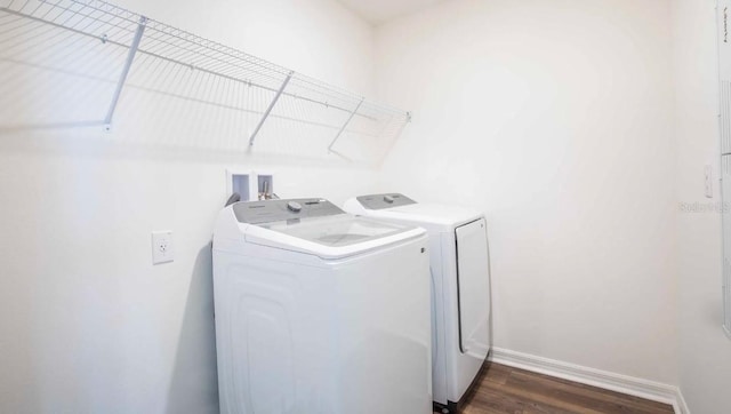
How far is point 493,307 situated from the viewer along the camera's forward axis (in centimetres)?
238

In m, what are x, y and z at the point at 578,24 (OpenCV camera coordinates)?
(1.33, -1.13, 2.04)

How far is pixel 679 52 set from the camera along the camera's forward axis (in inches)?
66.0

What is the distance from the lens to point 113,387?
4.04ft

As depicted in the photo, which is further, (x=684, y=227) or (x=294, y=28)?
(x=294, y=28)

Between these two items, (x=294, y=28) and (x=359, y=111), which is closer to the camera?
(x=294, y=28)

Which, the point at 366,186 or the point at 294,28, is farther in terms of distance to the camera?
the point at 366,186

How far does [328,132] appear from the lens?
234 cm

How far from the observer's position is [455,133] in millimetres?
2510

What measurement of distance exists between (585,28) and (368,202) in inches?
67.7

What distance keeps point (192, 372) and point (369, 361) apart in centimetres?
89

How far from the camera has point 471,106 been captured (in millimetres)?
2430

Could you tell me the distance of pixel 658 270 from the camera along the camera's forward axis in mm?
1884

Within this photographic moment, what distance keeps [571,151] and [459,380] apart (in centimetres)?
156

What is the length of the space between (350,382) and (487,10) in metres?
2.52

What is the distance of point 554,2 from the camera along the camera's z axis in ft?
6.91

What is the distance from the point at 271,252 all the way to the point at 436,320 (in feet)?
3.49

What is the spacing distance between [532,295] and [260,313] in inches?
73.2

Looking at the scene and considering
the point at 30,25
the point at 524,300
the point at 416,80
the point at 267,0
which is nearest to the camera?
the point at 30,25

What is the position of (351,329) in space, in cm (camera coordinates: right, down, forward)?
(-5, 40, 106)

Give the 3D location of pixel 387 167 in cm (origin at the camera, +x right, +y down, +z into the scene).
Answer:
(19, -34, 286)

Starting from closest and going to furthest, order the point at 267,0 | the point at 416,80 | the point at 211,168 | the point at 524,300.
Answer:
the point at 211,168 → the point at 267,0 → the point at 524,300 → the point at 416,80

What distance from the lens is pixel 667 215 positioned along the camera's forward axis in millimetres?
1848
